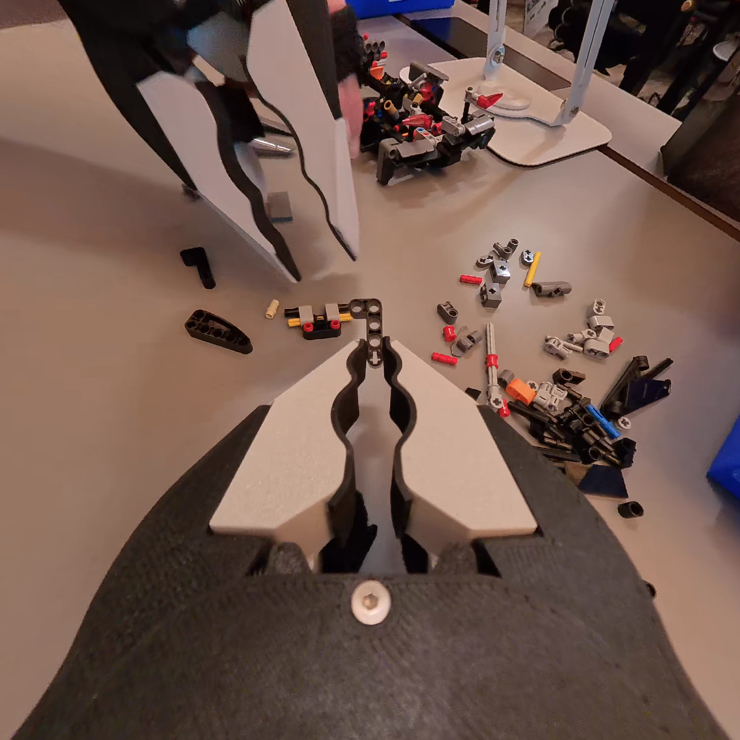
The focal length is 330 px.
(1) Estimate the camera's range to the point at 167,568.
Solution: around 2.2 in
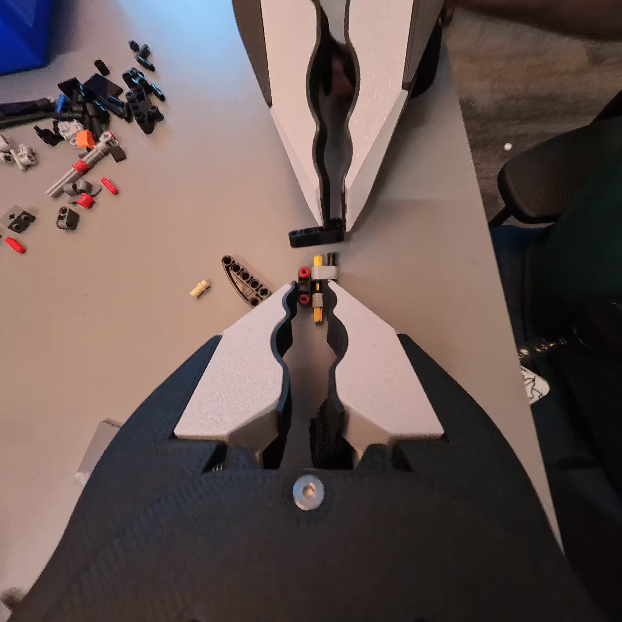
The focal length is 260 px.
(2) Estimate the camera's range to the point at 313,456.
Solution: around 5.4 in
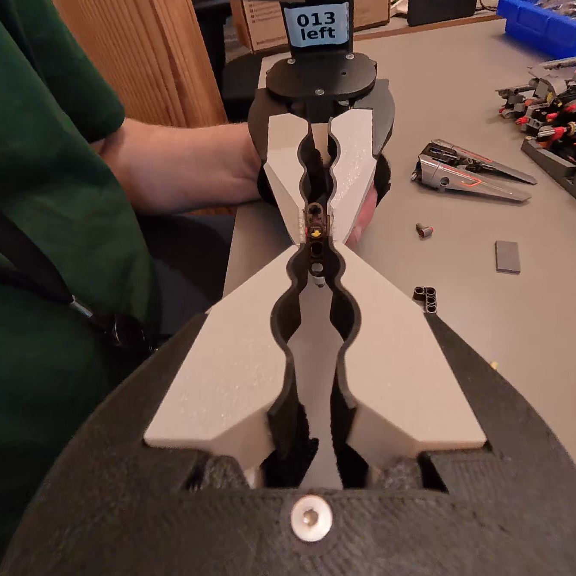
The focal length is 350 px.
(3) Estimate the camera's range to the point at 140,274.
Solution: around 11.5 in
